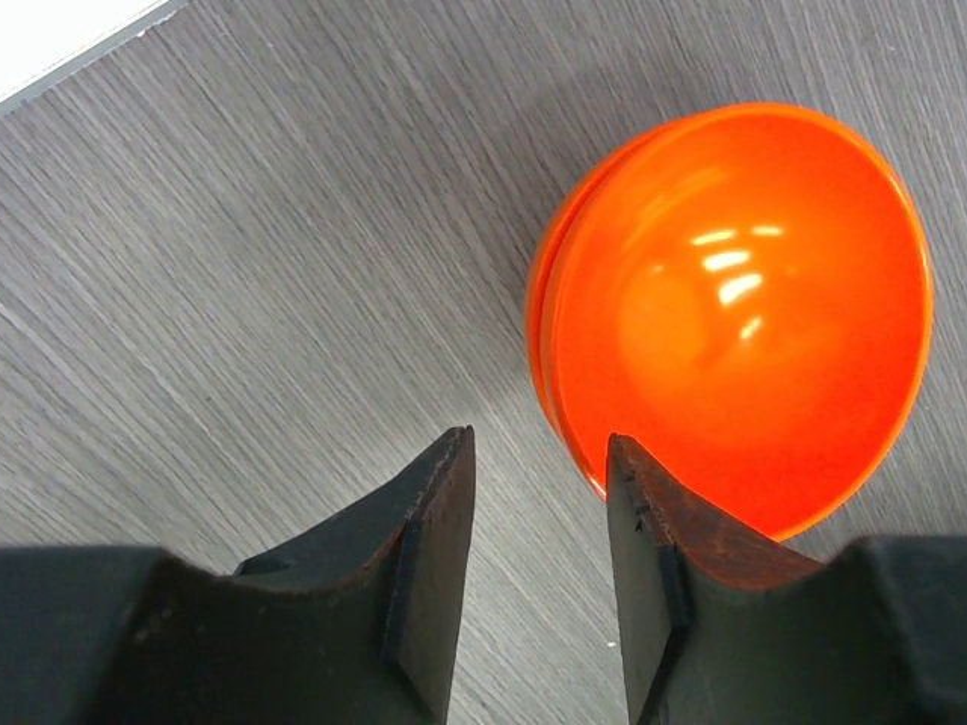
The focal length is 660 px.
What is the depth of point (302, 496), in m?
0.22
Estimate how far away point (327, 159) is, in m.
0.20
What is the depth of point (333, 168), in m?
0.20
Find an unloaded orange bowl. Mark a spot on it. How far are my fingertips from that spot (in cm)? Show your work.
Where the fingertips would meet: pixel (537, 445), depth ≈ 14.9 cm
Unloaded orange bowl: pixel (729, 290), depth ≈ 19.6 cm
Forward = object depth − fingertip depth = 19.6 − 14.9 = 4.7 cm
Right of the fingertips ≈ 5.7 cm
Down from the fingertips ≈ -4.1 cm
Straight-line distance = √(forward² + right² + down²) = √(4.7² + 5.7² + (-4.1)²) = 8.4 cm
